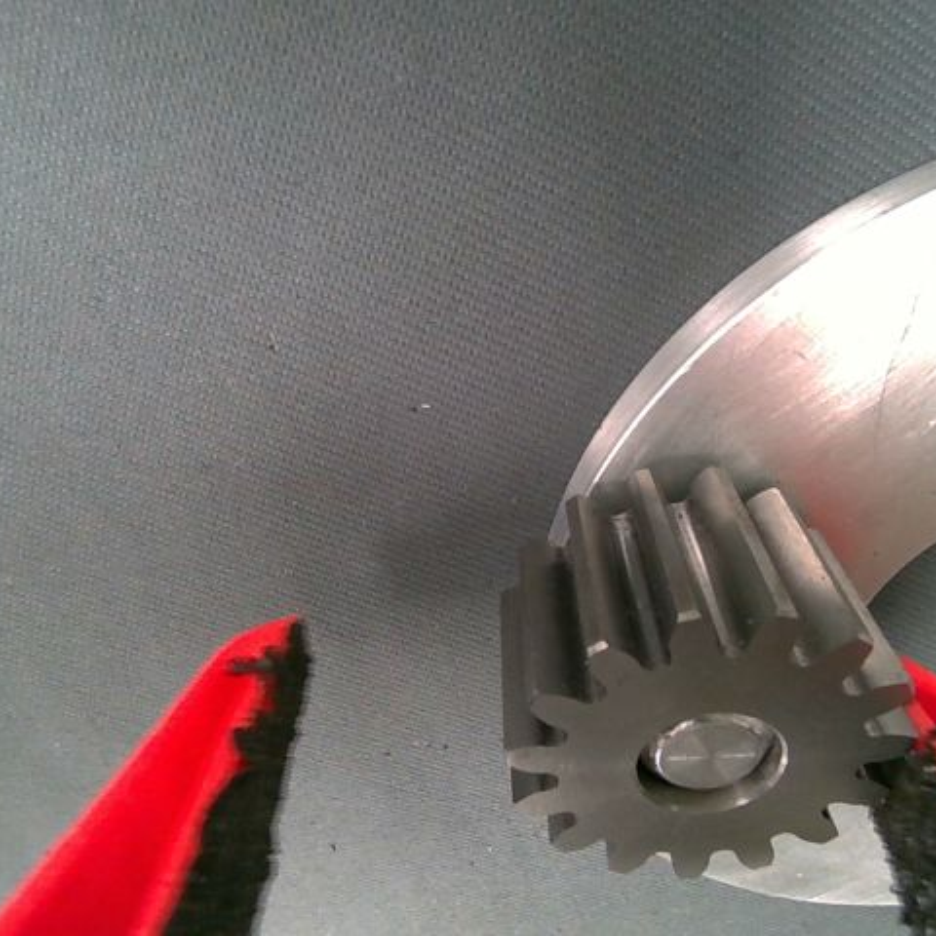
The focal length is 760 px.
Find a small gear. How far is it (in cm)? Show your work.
Location: (706, 687)
Endpoints: (506, 682), (900, 663)
Size in pixels = √((900 − 506)² + (682 − 663)²) = 394 px
Physical size ≈ 4.0 cm
Depth = focal length × physical size ÷ size in pixels = 760 × 4.0 ÷ 394 = 7.7 cm
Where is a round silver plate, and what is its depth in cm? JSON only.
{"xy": [901, 371], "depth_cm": 8.8}
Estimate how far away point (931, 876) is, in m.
0.074
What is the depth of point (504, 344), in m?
0.092
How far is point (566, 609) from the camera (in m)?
0.085
